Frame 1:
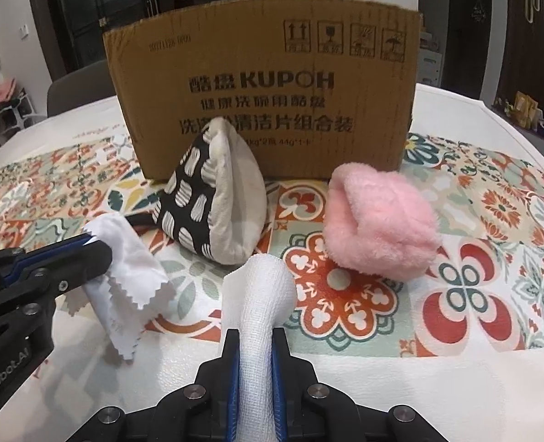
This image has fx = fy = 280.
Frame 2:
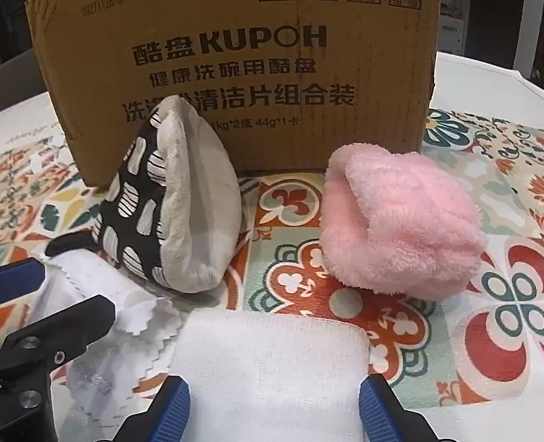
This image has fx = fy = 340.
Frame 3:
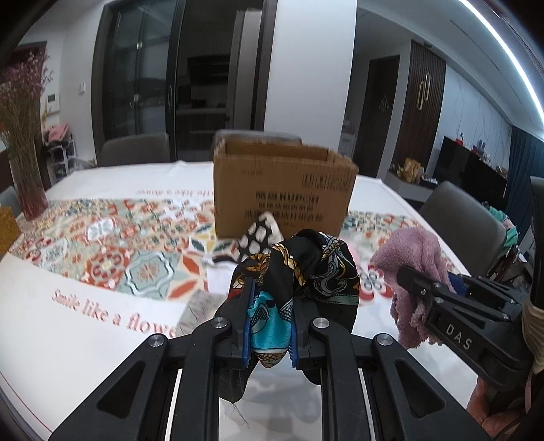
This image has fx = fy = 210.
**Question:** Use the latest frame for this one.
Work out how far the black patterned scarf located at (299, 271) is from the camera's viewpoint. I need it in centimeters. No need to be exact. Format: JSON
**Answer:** {"result_cm": 10}

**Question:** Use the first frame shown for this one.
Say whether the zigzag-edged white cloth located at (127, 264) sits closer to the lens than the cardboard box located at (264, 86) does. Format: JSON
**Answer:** {"result": true}

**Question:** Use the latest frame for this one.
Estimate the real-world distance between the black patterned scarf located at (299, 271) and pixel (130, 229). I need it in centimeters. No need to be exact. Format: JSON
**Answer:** {"result_cm": 41}

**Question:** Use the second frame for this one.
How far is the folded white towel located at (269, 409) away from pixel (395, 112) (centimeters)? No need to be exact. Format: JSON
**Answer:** {"result_cm": 17}

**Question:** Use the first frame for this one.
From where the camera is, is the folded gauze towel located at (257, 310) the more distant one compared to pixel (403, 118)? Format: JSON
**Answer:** {"result": false}

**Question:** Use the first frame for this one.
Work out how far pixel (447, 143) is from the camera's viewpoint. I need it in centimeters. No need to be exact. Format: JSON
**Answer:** {"result_cm": 31}

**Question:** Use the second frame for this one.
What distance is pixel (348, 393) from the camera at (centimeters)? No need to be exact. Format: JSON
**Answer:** {"result_cm": 11}

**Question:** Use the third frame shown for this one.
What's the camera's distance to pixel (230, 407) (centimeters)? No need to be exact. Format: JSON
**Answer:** {"result_cm": 15}

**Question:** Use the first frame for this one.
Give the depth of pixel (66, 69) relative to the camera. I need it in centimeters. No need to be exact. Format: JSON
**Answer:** {"result_cm": 134}

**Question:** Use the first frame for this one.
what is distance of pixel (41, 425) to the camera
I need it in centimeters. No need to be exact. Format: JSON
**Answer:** {"result_cm": 9}

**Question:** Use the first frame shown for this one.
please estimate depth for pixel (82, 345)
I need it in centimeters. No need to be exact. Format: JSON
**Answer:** {"result_cm": 14}

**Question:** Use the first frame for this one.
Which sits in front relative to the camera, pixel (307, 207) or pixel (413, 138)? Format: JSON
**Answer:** {"result": "pixel (307, 207)"}

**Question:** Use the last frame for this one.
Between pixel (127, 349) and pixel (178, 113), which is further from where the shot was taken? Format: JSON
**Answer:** {"result": "pixel (178, 113)"}

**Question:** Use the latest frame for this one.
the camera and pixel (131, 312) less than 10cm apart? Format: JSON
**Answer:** {"result": false}

